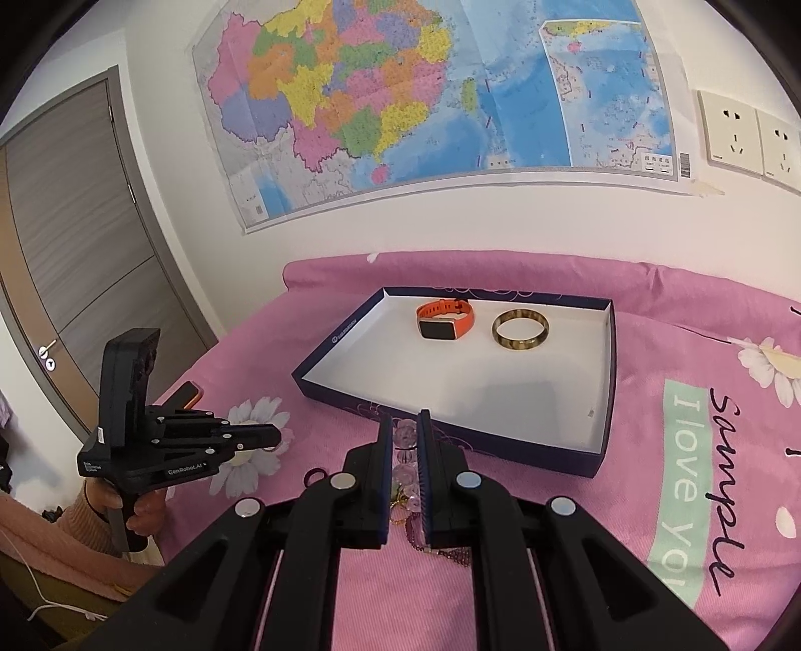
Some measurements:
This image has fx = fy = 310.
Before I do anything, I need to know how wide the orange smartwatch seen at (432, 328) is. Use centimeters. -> A grasp on the orange smartwatch seen at (432, 328) requires a jaw opening of about 6.4 centimeters.
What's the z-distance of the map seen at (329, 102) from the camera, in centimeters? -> Measured from the camera, the map seen at (329, 102) is 36.8 centimeters away.
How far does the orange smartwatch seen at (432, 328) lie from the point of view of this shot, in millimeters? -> The orange smartwatch seen at (432, 328) lies at roughly 336 millimeters from the camera.
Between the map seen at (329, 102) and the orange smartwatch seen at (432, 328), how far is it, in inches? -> A string stretched from the orange smartwatch seen at (432, 328) to the map seen at (329, 102) would measure 15.8 inches.
